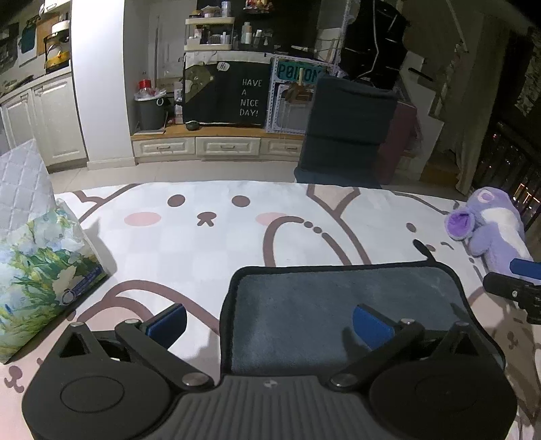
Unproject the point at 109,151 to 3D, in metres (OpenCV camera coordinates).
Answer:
(-1.263, -0.758, 1.594)

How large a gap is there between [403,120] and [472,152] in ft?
4.448

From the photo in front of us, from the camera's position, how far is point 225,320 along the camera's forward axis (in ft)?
0.668

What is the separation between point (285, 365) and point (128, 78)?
1955 millimetres

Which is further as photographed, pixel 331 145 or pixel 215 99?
pixel 215 99

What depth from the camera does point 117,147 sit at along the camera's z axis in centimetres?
158.9

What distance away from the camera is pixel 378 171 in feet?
5.883

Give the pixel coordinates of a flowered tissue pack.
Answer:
(37,267)

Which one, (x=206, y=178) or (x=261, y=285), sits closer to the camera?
(x=261, y=285)

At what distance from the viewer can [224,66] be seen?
139.4cm

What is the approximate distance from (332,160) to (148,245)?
943mm

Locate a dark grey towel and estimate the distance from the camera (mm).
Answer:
(338, 305), 235 mm

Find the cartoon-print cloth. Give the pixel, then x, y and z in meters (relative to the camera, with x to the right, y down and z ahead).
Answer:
(203,250), at (-0.072, 0.004, 0.271)

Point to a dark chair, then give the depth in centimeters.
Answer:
[348, 135], 93.7 centimeters

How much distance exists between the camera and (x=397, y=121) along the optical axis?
145.6 centimetres

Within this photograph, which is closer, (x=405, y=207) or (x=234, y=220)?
(x=234, y=220)

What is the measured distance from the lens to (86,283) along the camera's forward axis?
0.203 m

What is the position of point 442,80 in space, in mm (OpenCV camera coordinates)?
(1463, -1408, 1400)

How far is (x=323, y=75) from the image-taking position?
75.8 centimetres

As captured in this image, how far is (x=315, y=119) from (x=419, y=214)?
25.55 inches

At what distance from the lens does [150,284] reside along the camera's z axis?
233mm
